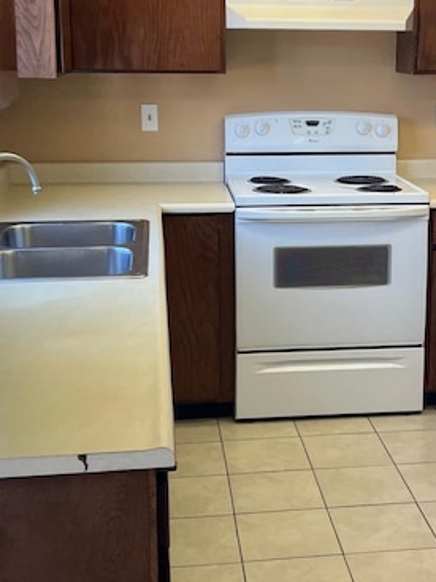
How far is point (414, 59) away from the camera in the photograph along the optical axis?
13.1 feet

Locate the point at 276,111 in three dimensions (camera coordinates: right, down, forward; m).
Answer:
(0.25, -0.78, 4.23)

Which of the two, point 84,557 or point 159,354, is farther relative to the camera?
point 159,354

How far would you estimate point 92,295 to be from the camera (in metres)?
2.47

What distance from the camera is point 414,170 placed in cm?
435

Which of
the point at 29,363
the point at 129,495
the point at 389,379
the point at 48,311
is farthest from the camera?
the point at 389,379

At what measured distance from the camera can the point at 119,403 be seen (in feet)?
5.73

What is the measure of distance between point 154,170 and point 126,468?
2.81m

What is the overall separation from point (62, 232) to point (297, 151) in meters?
1.32

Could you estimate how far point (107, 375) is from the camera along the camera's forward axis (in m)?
1.89

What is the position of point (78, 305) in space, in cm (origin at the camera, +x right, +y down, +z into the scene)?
(-33, 3, 239)

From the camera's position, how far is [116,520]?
1.58m

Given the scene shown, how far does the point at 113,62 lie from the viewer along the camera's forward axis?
3.87 metres

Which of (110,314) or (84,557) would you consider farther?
(110,314)

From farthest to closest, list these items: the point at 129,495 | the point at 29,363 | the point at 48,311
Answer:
the point at 48,311, the point at 29,363, the point at 129,495

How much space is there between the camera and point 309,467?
3.53 metres

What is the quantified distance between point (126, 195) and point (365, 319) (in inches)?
41.7

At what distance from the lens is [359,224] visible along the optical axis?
3777mm

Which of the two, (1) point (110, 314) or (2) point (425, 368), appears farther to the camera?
(2) point (425, 368)

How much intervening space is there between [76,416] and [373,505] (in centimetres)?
177

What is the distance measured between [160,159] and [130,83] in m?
0.34

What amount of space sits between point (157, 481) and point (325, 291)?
2.30m

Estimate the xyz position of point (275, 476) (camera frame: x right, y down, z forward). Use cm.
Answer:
(20, 64, 346)
